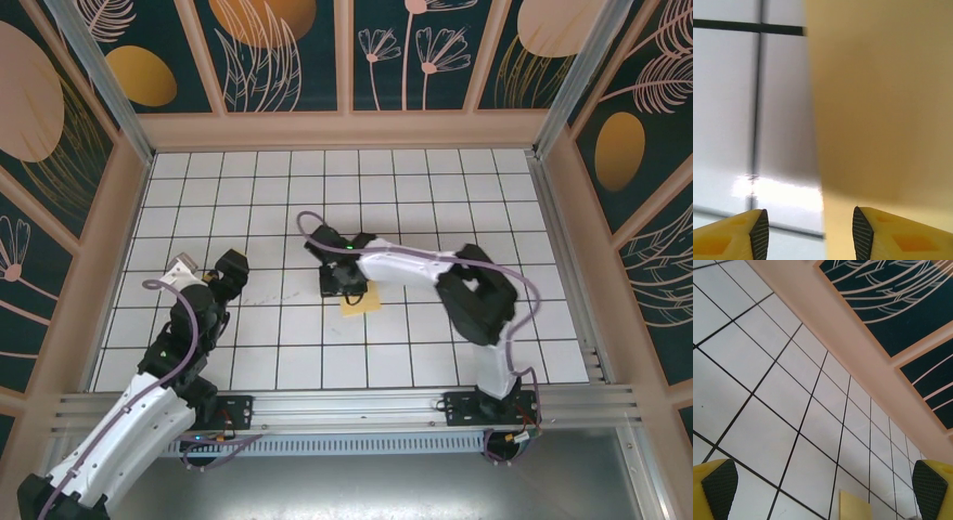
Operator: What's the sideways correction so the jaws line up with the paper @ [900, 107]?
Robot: right: 0.040 m
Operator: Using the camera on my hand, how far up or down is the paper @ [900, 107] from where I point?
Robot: up: 0.037 m
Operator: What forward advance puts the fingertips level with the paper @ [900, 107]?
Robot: 0.029 m
